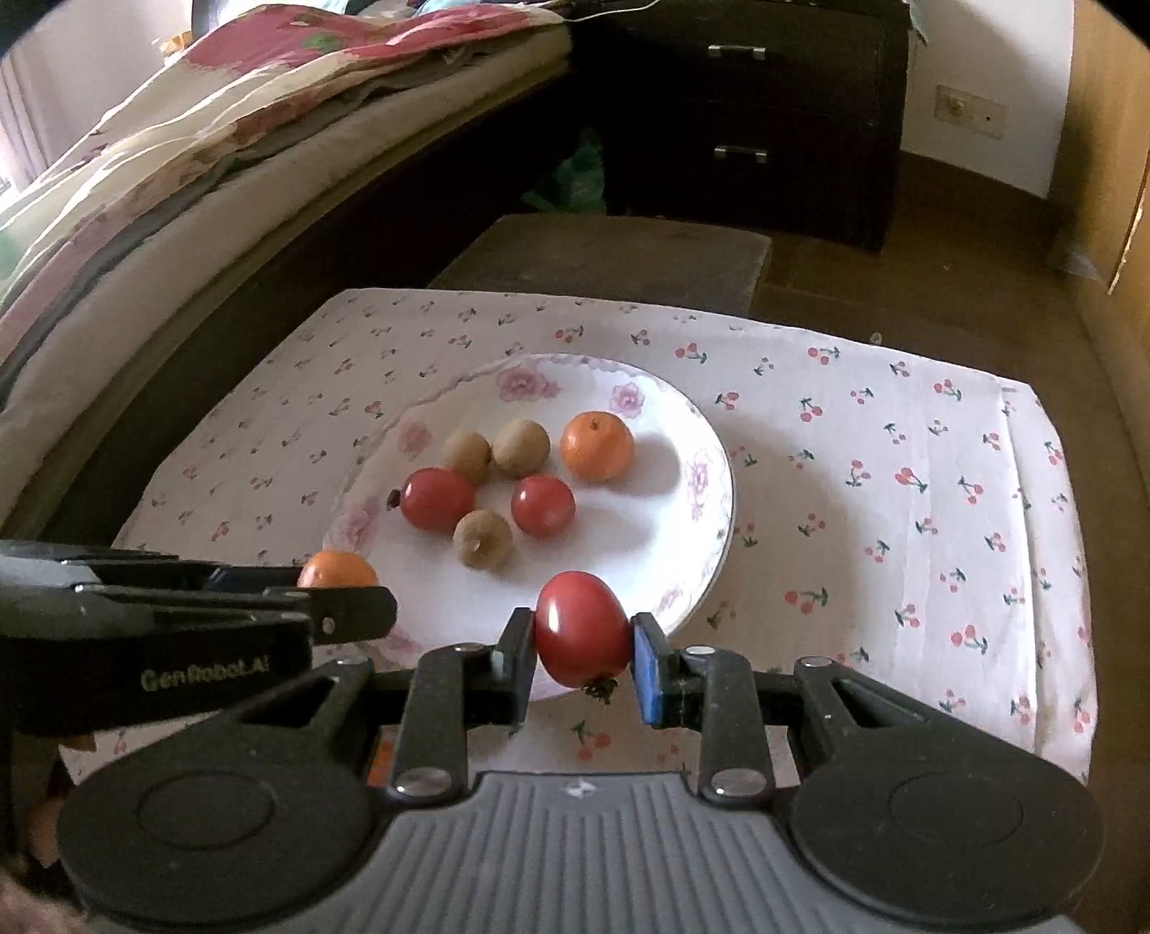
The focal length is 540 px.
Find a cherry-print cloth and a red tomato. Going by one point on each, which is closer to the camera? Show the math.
Cherry-print cloth: at (899, 504), depth ≈ 23.1 cm
Red tomato: at (584, 629), depth ≈ 13.3 cm
Depths: 13.3 < 23.1
Closer: red tomato
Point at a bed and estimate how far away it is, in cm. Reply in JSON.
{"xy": [216, 144], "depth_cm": 31.1}
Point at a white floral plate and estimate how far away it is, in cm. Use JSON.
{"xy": [669, 439], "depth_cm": 25.3}
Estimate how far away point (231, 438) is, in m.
0.34
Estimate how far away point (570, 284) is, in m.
0.40
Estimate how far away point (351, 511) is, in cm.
24.5
